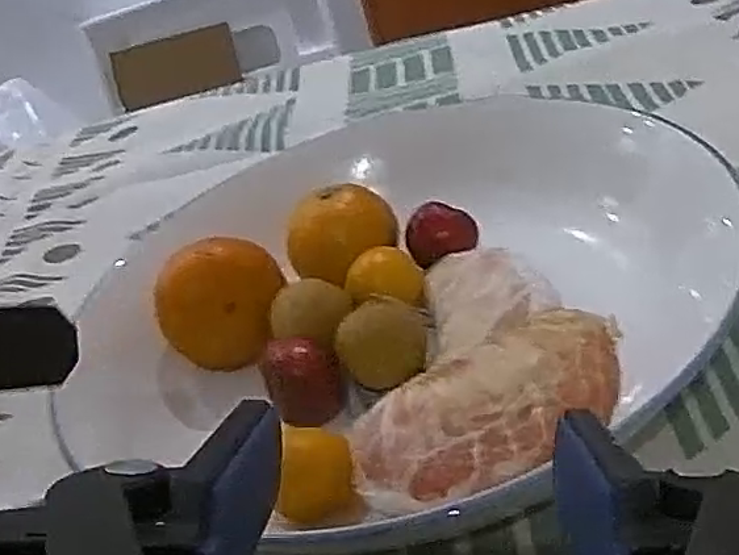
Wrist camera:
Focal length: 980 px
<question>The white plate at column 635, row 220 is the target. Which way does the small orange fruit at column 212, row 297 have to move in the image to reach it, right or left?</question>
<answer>right</answer>
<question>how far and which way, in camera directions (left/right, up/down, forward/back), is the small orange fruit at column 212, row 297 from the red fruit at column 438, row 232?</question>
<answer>left by 7.0 centimeters; down by 2.0 centimeters; back by 1.8 centimeters</answer>
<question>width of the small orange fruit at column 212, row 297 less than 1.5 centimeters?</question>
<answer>no</answer>
